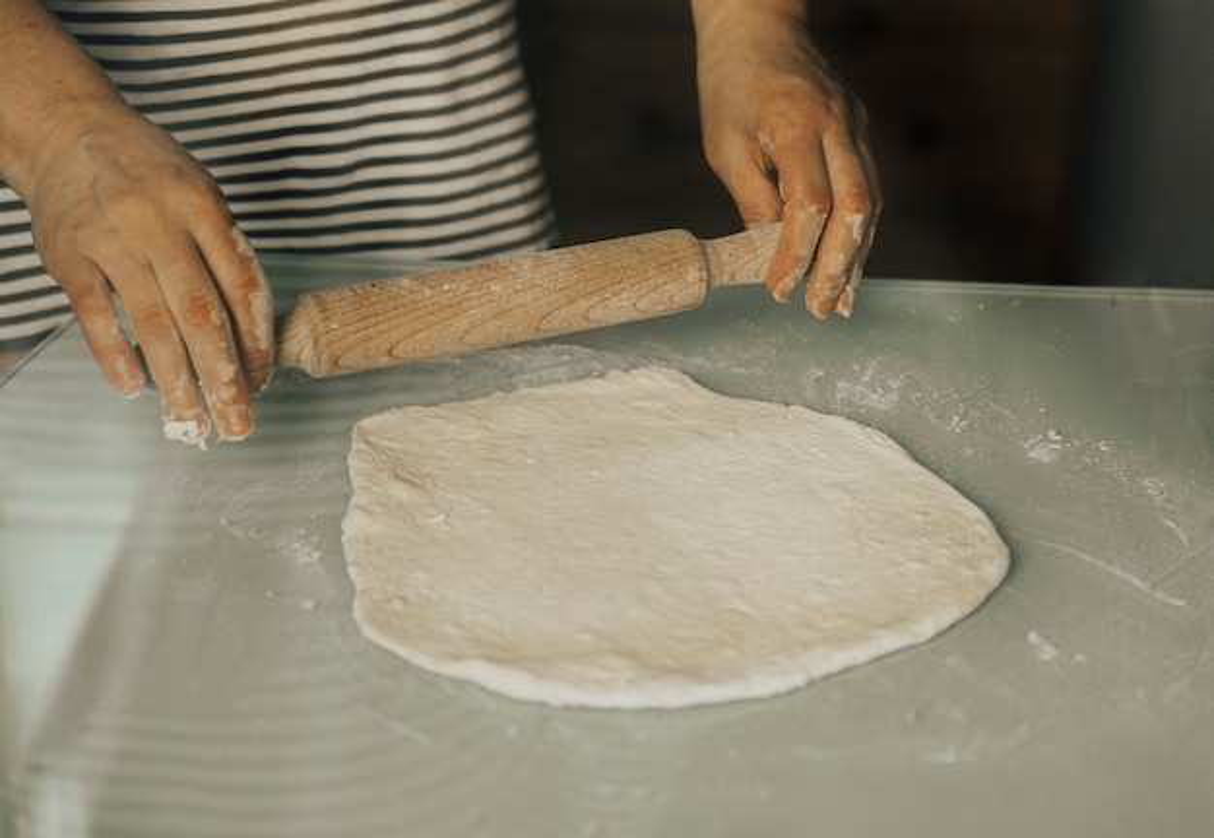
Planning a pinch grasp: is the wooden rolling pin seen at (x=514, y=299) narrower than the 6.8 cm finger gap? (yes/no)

yes

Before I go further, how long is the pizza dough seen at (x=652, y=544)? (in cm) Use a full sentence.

Along its longest axis, the pizza dough seen at (x=652, y=544) measures 33.6 cm.

